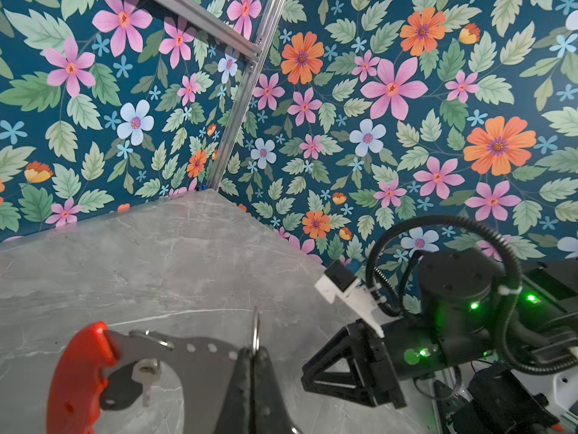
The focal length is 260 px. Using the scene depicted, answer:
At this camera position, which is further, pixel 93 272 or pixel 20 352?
pixel 93 272

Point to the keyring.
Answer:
(147, 372)

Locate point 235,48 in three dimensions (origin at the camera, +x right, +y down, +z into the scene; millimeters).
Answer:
(-133, -381, 609)

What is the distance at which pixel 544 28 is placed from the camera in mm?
576

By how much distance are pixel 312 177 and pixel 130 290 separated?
55.7 centimetres

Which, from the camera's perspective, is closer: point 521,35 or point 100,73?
point 100,73

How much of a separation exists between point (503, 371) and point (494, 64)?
0.557m

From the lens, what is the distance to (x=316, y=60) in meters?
0.706

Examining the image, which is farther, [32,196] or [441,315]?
[32,196]

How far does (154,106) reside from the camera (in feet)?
1.672

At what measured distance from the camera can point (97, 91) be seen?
0.389 meters

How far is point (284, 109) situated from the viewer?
0.762m

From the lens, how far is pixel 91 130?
1.337ft

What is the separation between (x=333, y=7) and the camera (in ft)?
2.191

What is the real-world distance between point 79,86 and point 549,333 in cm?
64.5

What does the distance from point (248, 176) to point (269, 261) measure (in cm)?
31.7

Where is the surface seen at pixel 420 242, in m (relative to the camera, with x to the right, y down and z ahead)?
(0.341, 0.065, 0.738)

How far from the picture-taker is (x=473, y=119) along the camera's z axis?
64.1 centimetres
